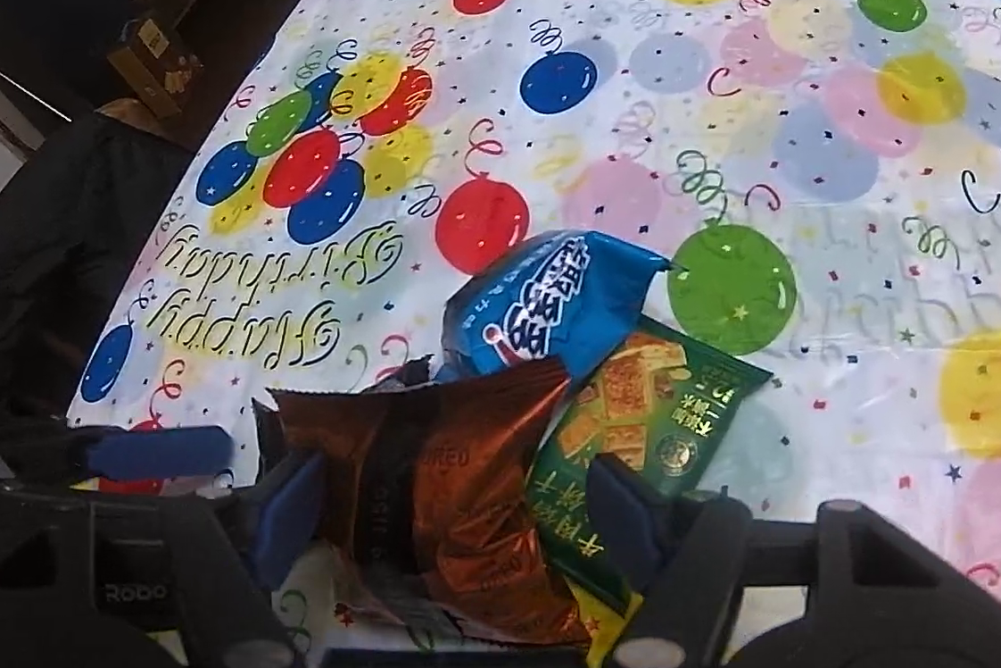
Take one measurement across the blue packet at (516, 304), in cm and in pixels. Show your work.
Real span: about 6.3 cm
Edge pixels: (447, 302), (641, 310)
Span in the image = sqrt((641 - 447)^2 + (310 - 302)^2) = 194 px
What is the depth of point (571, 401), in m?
0.21
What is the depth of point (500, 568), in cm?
13.1
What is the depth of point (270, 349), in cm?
28.2
